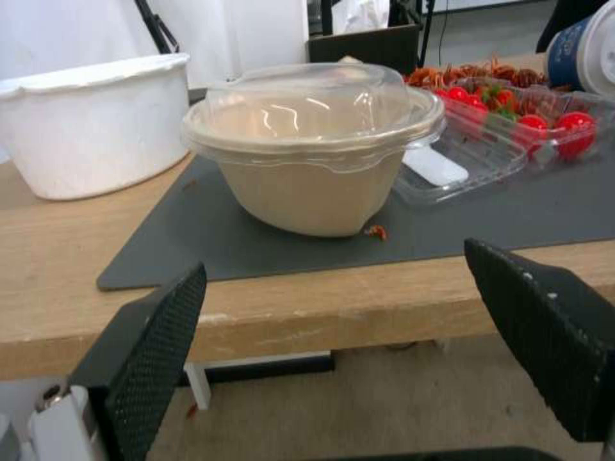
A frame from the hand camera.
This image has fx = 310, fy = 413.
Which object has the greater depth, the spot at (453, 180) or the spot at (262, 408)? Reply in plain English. The spot at (262, 408) is further.
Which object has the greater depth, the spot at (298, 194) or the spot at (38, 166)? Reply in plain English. The spot at (38, 166) is further.
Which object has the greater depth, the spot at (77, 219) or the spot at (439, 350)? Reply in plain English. The spot at (439, 350) is further.
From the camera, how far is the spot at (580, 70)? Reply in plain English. It's about 39.6 centimetres away.
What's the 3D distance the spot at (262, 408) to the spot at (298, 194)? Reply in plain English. The distance is about 98.1 centimetres.
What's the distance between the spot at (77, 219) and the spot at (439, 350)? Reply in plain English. Roughly 115.3 centimetres.
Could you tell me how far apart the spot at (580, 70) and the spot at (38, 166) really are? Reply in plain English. Somewhere around 65.1 centimetres.
